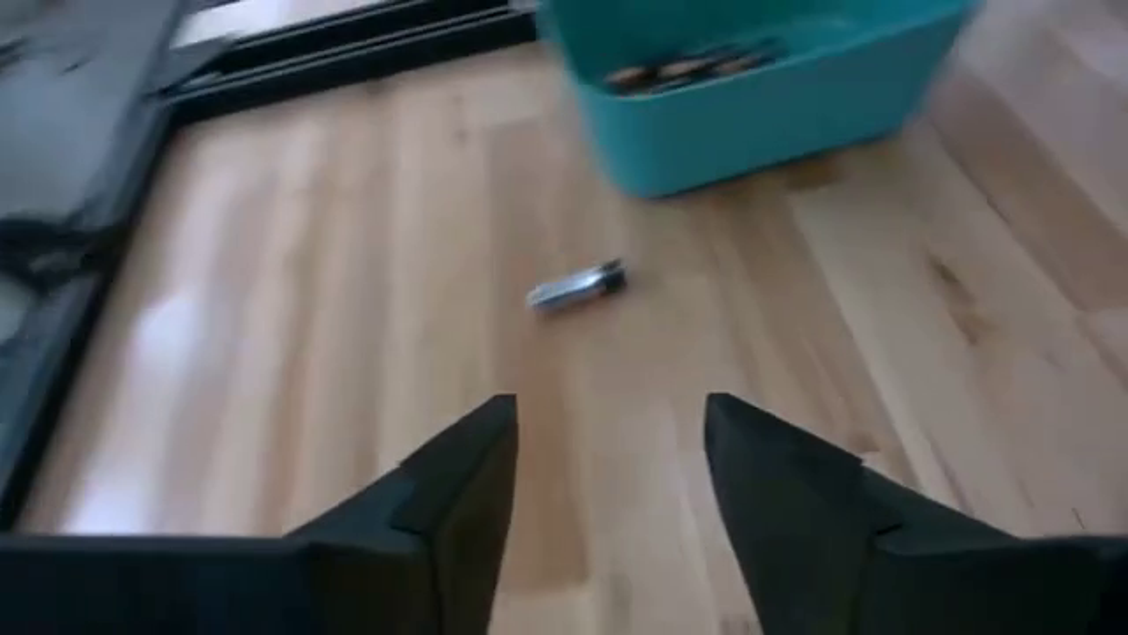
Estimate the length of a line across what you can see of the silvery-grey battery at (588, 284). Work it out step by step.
True size ≈ 5.2 cm
Edges: (528, 305), (625, 272)
Size in the image = √((625 - 528)² + (305 - 272)²) = 102 px
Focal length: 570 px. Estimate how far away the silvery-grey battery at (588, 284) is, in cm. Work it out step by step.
Depth = focal length · true size / size in the image = 570 · 5.2 / 102 = 29.1 cm
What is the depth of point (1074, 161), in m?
0.287
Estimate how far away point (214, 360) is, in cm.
31.6
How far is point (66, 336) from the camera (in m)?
0.327
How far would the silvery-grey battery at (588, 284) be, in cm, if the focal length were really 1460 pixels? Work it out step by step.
Depth = focal length · true size / size in the image = 1460 · 5.2 / 102 = 74.4 cm
